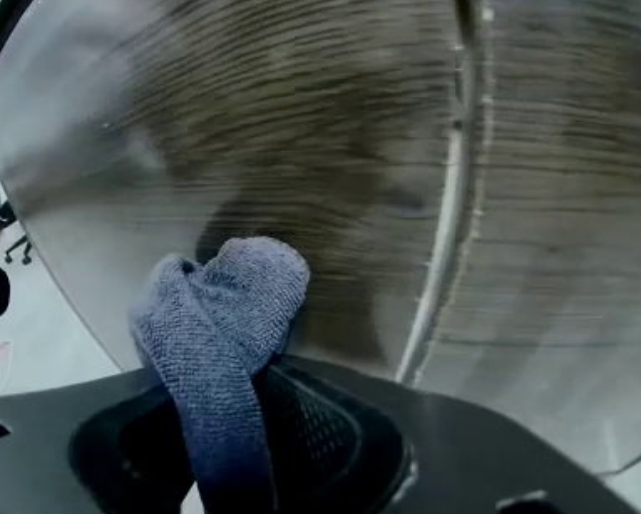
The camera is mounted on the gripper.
[INFO] sensor-to-spot at pixel (397, 313) distance: 11 centimeters
[INFO] closer: the spot at pixel (166, 20) or the spot at pixel (46, 245): The spot at pixel (166, 20)
[INFO] camera depth of the spot at pixel (84, 337): 60 centimeters
[INFO] the spot at pixel (166, 20) → the spot at pixel (39, 124) length: 12 centimeters
[INFO] spatial distance the spot at pixel (72, 154) to the spot at pixel (46, 245): 15 centimeters
[INFO] sensor-to-spot at pixel (210, 210) distance: 10 centimeters
